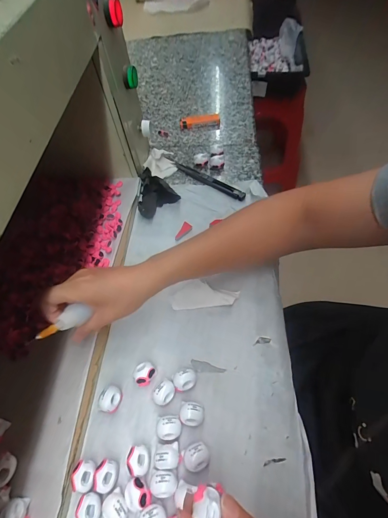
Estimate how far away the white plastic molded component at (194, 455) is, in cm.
28.1
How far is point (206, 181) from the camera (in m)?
0.476
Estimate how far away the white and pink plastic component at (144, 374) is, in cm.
32.5
